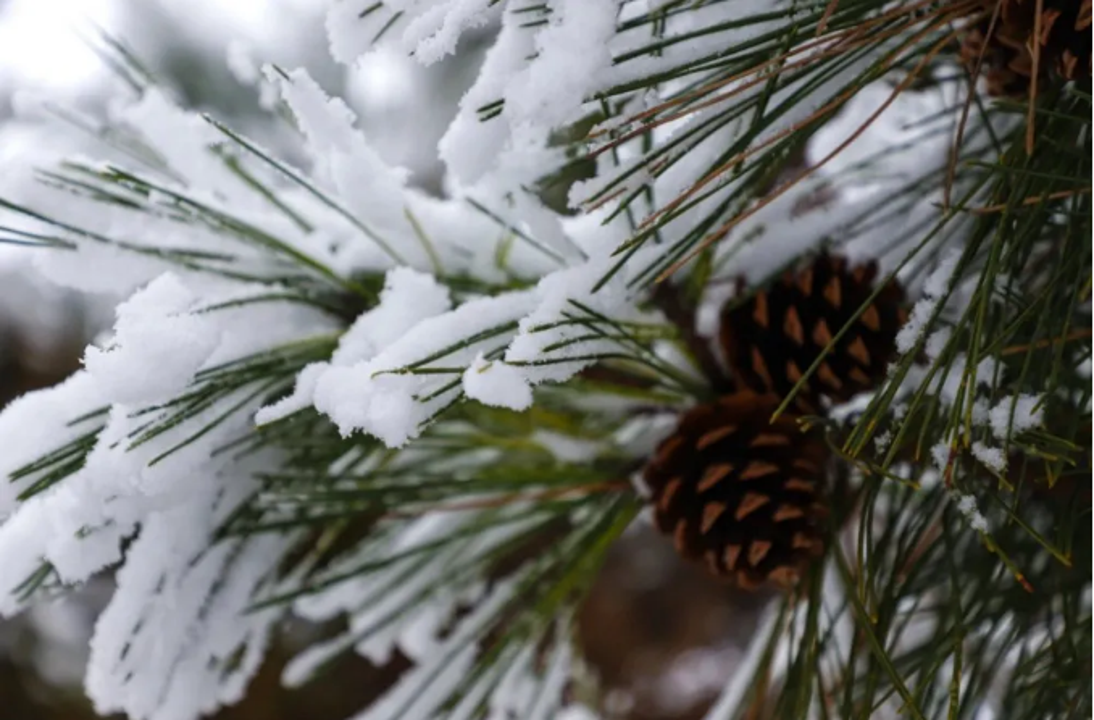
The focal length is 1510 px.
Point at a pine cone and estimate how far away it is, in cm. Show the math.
Pixel: (741, 489)
Endpoints: (696, 407), (793, 581)
Size in pixels = sqrt((793 - 696)**2 + (581 - 407)**2) = 199 px
True size ~ 6.5 cm
Distance = focal length * true size / size in pixels = 1510 * 6.5 / 199 = 49.3 cm
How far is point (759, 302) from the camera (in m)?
0.498
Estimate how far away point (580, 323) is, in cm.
40.9
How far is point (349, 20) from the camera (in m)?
0.421
